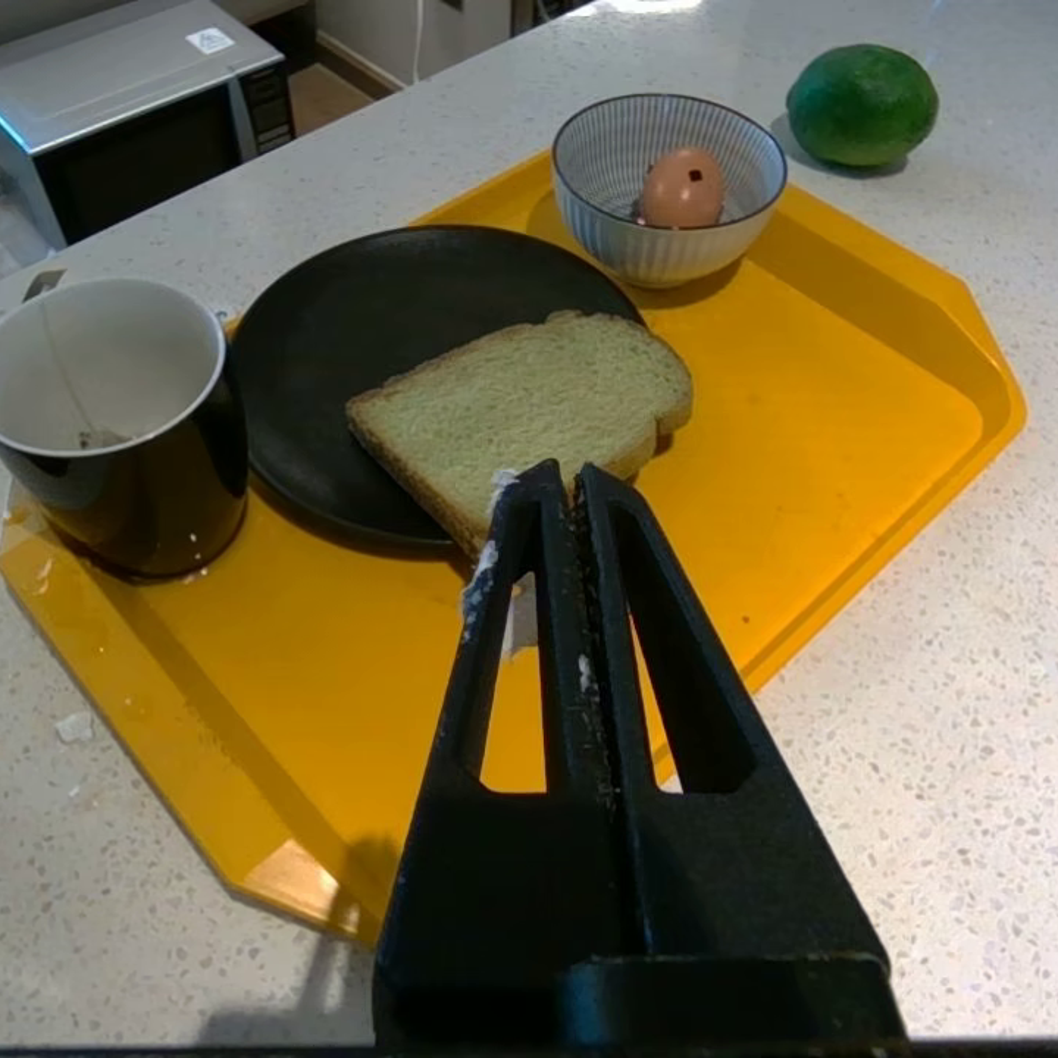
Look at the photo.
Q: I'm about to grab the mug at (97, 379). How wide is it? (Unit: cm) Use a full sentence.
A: To grasp the mug at (97, 379), the gripper must open about 11.3 cm.
